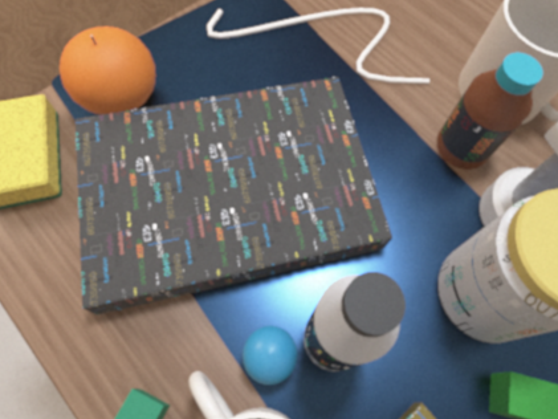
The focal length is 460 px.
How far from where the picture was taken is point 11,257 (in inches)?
15.36

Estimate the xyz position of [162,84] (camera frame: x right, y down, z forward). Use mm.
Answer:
(-116, -125, 454)

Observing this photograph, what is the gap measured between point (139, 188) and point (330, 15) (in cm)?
28.3

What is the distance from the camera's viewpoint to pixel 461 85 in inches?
17.84

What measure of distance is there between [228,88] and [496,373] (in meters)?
0.344

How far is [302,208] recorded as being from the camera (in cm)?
37.6

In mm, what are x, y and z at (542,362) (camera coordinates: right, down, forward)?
(211, 122, 365)

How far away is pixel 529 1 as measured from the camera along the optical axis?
0.398 m

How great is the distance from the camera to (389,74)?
18.30 inches

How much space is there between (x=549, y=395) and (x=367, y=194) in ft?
0.636

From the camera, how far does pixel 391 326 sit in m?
0.221

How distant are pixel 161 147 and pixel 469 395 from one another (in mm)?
317

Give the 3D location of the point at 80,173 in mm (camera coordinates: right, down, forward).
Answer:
(-162, -31, 384)

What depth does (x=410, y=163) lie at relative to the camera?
0.427 m

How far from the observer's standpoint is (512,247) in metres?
0.265

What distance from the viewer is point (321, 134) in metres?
0.401
